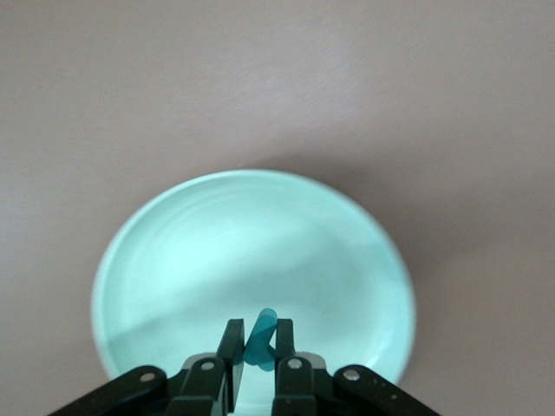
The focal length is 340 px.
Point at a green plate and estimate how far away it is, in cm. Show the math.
Position in the image: (236, 243)
Opposite edges: (98, 271), (408, 278)
Apparent size = sqrt((408 - 98)^2 + (278 - 271)^2) = 310 px
Physical size: about 18.7 cm
Distance from the camera = focal length * physical size / apparent size = 340 * 18.7 / 310 = 20.5 cm
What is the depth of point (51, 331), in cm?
23.6
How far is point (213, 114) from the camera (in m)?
0.204
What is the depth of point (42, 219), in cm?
21.9
